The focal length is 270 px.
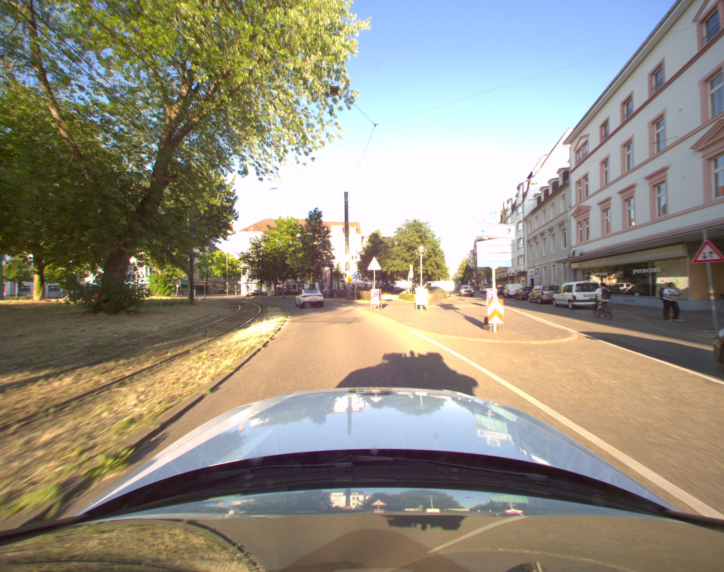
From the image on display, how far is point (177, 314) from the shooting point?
48.2 ft

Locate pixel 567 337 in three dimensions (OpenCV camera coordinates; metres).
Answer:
(5.68, 1.48, 7.69)

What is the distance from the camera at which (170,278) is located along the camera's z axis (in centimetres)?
3859

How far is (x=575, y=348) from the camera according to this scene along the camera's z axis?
6.41 metres

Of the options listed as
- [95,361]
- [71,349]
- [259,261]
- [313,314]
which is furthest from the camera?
[259,261]

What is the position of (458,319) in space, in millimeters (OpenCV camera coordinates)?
(4056, 1528, 12031)

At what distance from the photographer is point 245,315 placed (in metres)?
16.5

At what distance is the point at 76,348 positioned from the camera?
692 cm

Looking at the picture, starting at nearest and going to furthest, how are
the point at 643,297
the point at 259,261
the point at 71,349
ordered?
1. the point at 71,349
2. the point at 643,297
3. the point at 259,261

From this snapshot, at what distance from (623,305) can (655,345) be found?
14.8 m

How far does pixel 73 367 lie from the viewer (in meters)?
5.71

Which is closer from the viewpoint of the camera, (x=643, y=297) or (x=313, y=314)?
(x=313, y=314)

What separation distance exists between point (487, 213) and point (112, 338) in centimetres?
1208

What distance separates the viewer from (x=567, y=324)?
1075cm

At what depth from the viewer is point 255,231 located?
73.0m

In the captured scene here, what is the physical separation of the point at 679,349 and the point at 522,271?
40809 mm

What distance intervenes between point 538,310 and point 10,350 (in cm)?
2223

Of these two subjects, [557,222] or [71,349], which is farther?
[557,222]

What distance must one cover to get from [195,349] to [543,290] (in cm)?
2448

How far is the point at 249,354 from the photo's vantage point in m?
6.43

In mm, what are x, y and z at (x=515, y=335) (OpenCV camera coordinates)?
(4333, 1482, 7929)

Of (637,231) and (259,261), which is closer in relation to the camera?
(637,231)

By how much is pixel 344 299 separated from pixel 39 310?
20.3m
